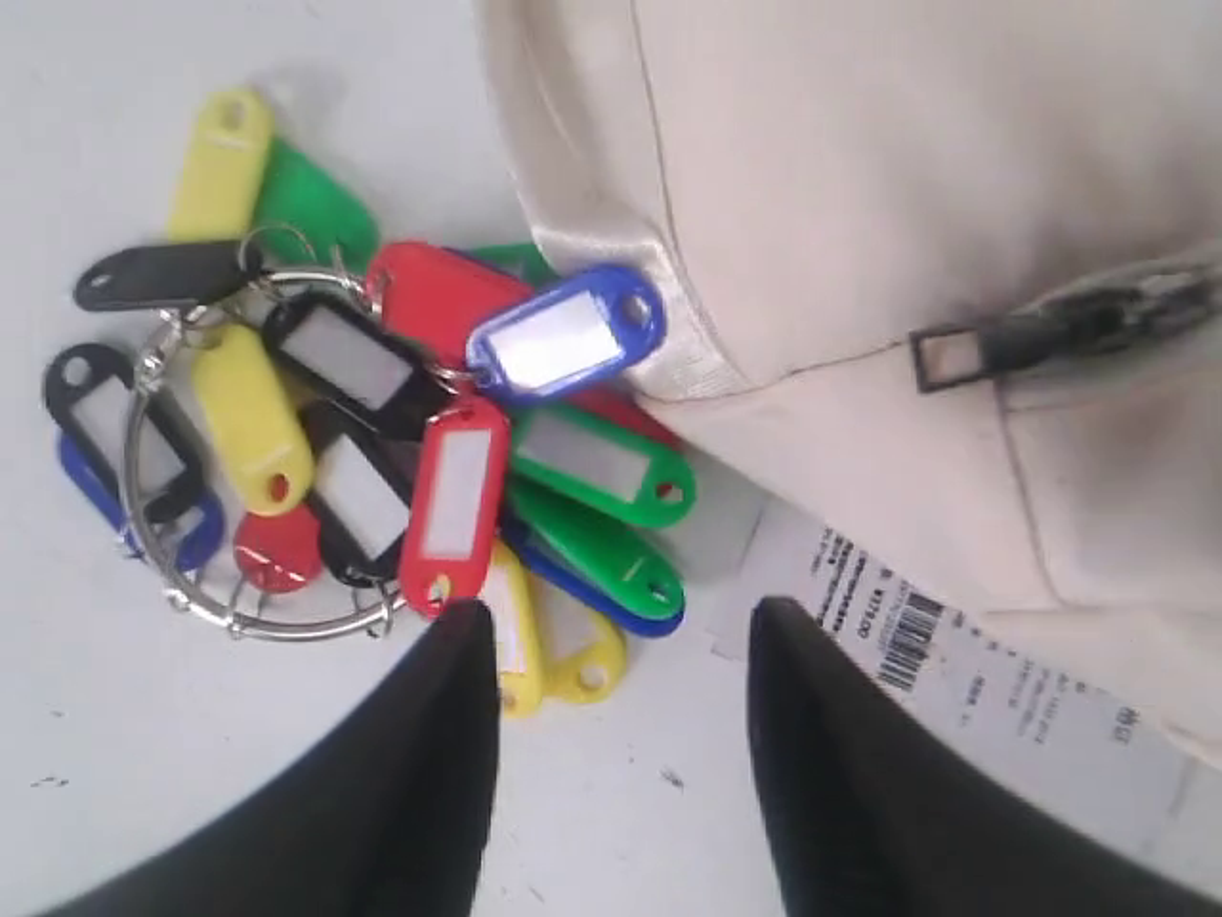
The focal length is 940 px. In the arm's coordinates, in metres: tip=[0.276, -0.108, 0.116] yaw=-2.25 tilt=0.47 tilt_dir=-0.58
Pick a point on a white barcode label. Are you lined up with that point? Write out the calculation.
White barcode label: pixel (905, 648)
Spot straight below the gripper: (635, 605)
Gap right in the image ~ 0.062 m
Gap up in the image ~ -0.009 m
Image right, in the arm's axes = (cos(yaw), sin(yaw)) = (cos(-2.25), sin(-2.25)) = (-0.628, -0.778)
Image up, in the arm's axes = (-sin(yaw), cos(yaw)) = (0.778, -0.628)
Move = gap right * image right + gap up * image up = 0.062 * (-0.628, -0.778) + (-0.009) * (0.778, -0.628) = (-0.046, -0.043) m
Goal = tip + move = (0.276, -0.108) + (-0.046, -0.043) = (0.230, -0.151) m
Length of the move = sqrt((-0.046)**2 + (-0.043)**2) = 0.063 m
Lined up (within 0.02 m)? 0.063 >= 0.02, so no
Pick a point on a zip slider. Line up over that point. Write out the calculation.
Zip slider: pixel (1104, 319)
Spot straight below the gripper: (635, 605)
Gap right in the image ~ 0.073 m
Gap up in the image ~ 0.050 m
Image right, in the arm's axes = (cos(yaw), sin(yaw)) = (cos(-2.25), sin(-2.25)) = (-0.628, -0.778)
Image up, in the arm's axes = (-sin(yaw), cos(yaw)) = (0.778, -0.628)
Move = gap right * image right + gap up * image up = 0.073 * (-0.628, -0.778) + 0.050 * (0.778, -0.628) = (-0.007, -0.088) m
Goal = tip + move = (0.276, -0.108) + (-0.007, -0.088) = (0.269, -0.196) m
Length of the move = sqrt((-0.007)**2 + (-0.088)**2) = 0.088 m
Already lined up (within 0.02 m)? 0.088 >= 0.02, so no
